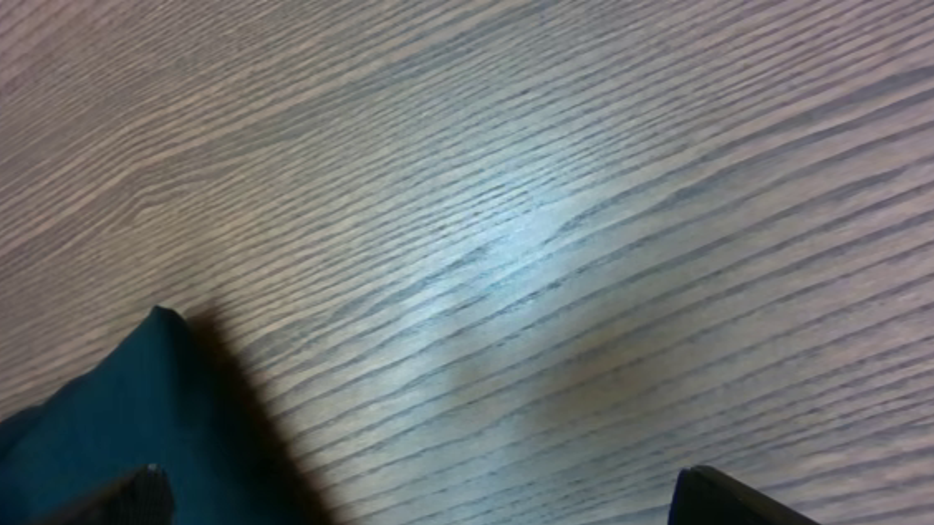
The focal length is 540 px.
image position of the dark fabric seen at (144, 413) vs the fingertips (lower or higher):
higher
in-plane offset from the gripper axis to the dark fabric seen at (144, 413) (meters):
left by 0.114, down by 0.064
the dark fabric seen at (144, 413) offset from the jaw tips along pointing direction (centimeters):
10.7
